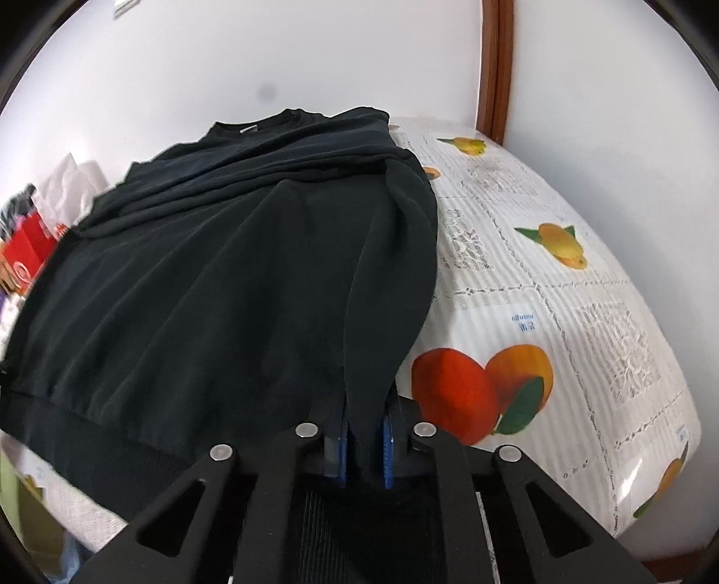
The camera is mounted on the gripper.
### So which is further, pixel [273, 153] or the sweatshirt at pixel [215, 288]? Answer in a sentence. (Use "absent" if it's out of view.)
Of pixel [273, 153] and the sweatshirt at pixel [215, 288], the one with the larger depth is pixel [273, 153].

### Looking at this photo, what's the depth of pixel [534, 298] in centimeters? Answer in a sentence.
Pixel [534, 298] lies at roughly 15.9cm from the camera.

